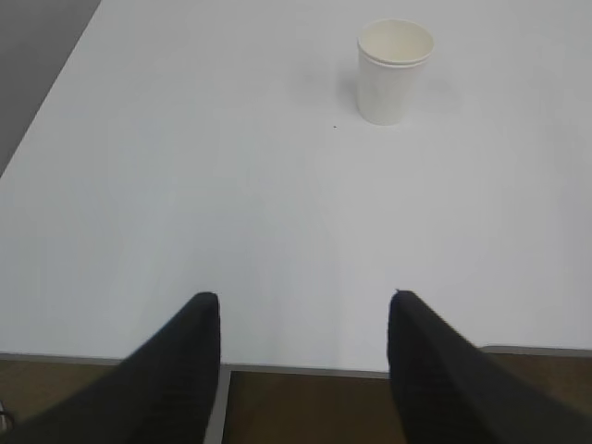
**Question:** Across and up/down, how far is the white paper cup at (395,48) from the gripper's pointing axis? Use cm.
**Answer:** To line the gripper up with the white paper cup at (395,48) in its own frame, it should move 9.9 cm right and 5.6 cm up.

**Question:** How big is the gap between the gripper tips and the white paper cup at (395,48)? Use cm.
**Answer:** From the fingertips, the distance to the white paper cup at (395,48) comes to 42.3 cm.

